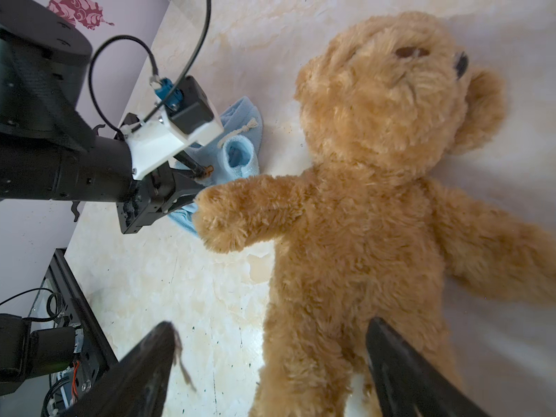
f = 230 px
distance camera the point at (x=327, y=227)
Measure in cm. roughly 14.2 centimeters
Which lies at a shorter distance from the camera: the point at (x=354, y=212) or the point at (x=253, y=354)? the point at (x=354, y=212)
Does the camera see the point at (x=233, y=228) from a shorter distance than the point at (x=70, y=140)? True or false? true
Please estimate how far the point at (x=253, y=354) lies from the point at (x=327, y=227). Measure in cm. roughly 16.3 centimeters
Is the point at (x=480, y=318) out past 9.3 centimeters from the camera? True or false? true
camera to the point at (x=519, y=353) distance pls
Measure in cm. roughly 14.7 centimeters
Quick check: how far is the point at (x=233, y=228) from the point at (x=480, y=318) (cm)? roughly 16.7 centimeters
